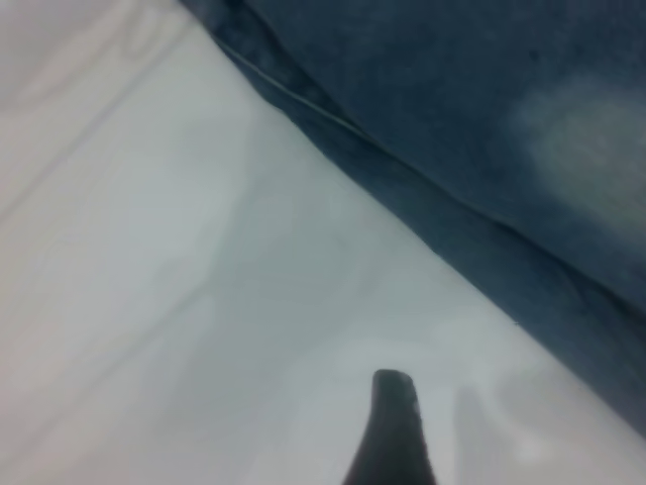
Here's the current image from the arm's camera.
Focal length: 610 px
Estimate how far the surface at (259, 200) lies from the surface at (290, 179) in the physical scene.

Approx. 20 mm.

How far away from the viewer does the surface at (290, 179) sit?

Approx. 331 mm.

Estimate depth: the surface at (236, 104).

Approx. 347 mm.

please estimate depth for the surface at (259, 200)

Approx. 333 mm.

